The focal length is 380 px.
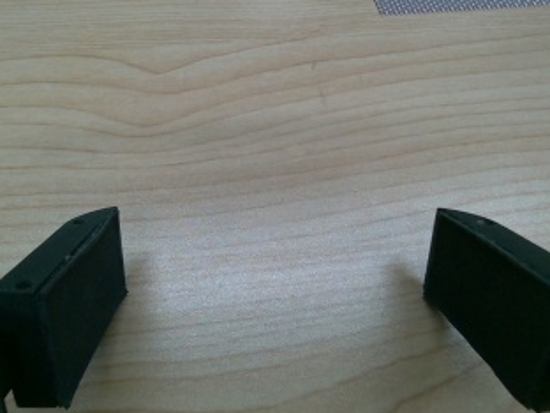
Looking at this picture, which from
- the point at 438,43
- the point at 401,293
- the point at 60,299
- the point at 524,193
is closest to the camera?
the point at 60,299

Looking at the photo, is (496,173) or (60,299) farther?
(496,173)

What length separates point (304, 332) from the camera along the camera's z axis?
10.6 cm

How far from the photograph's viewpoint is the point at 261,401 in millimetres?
97

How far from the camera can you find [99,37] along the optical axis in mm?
152

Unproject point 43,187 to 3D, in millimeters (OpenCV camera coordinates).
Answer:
(-76, -6, 118)

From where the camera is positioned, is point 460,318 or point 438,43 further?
point 438,43

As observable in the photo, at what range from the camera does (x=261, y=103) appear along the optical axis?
14.3 cm

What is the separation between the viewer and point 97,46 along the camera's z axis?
0.150 m

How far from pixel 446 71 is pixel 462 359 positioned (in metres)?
0.109

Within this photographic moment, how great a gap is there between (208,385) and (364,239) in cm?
6.2

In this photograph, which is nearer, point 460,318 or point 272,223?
point 460,318

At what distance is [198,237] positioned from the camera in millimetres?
116

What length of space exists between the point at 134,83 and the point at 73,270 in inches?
3.82

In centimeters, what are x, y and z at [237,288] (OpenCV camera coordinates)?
(-1.1, 2.4, 10.9)

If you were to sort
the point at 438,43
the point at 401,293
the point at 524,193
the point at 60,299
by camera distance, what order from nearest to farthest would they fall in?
the point at 60,299, the point at 401,293, the point at 524,193, the point at 438,43

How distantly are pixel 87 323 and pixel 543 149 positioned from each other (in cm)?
15.6

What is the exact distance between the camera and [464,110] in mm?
149

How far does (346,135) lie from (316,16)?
63 millimetres

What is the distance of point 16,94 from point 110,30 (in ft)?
0.153

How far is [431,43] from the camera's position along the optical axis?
16.5 cm

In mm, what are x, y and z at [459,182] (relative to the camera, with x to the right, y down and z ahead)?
(61, -8, 133)

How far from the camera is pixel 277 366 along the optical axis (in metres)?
0.101
